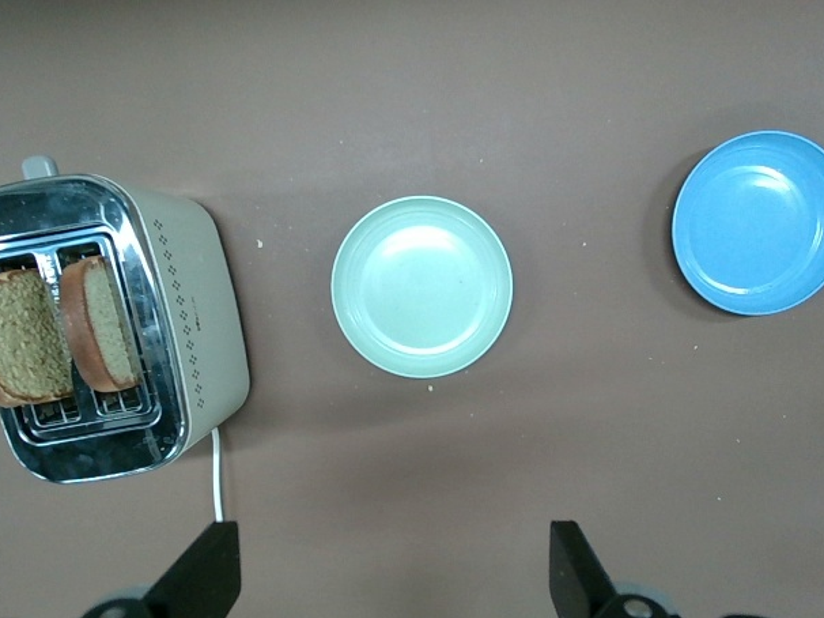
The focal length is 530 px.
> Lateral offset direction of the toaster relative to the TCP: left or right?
Left.
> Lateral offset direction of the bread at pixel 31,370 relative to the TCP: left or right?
Left.
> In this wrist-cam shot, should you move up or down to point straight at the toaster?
Up.
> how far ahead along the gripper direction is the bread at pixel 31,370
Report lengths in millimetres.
253 mm.
